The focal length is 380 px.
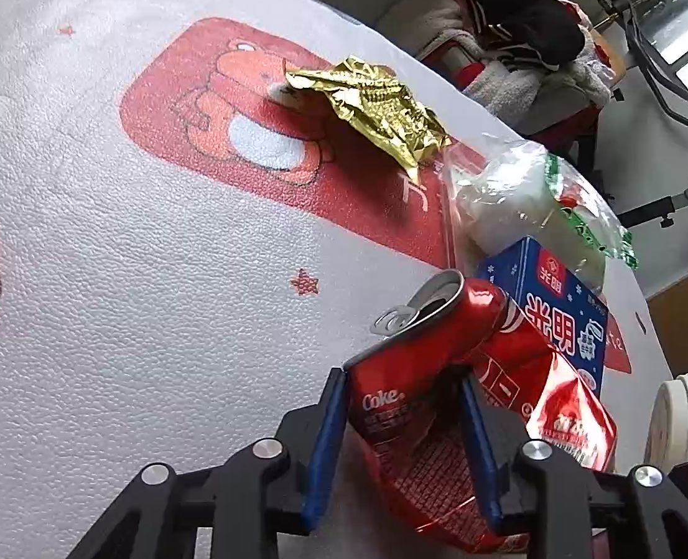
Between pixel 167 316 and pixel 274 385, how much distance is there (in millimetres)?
46

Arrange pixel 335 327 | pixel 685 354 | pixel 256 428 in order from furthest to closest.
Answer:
1. pixel 685 354
2. pixel 335 327
3. pixel 256 428

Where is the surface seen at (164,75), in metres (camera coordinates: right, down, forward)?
(-0.107, -0.114, 0.180)

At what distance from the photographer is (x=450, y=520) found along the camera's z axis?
0.093 m

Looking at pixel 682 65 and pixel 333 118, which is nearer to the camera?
pixel 333 118

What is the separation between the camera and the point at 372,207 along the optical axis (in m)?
0.220

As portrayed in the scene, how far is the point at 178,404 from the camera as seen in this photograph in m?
0.115

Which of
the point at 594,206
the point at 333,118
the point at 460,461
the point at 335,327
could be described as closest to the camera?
the point at 460,461

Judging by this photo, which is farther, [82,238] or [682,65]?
[682,65]

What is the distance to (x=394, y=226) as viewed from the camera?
0.221m

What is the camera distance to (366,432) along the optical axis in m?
0.108

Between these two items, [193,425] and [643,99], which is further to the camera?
[643,99]

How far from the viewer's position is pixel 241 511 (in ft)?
0.197

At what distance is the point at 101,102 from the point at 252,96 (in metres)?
0.095

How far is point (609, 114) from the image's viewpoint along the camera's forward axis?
4.155 feet

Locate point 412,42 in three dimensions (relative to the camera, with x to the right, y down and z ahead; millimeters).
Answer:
(175, -686, 940)

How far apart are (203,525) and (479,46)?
1137mm

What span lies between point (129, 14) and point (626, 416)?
0.530 m

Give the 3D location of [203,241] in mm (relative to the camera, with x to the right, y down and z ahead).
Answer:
(-58, -15, 150)

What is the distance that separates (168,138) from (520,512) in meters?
0.194

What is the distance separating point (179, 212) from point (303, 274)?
0.061 m

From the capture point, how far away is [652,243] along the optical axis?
45.30 inches

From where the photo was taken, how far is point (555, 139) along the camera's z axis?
1039 millimetres
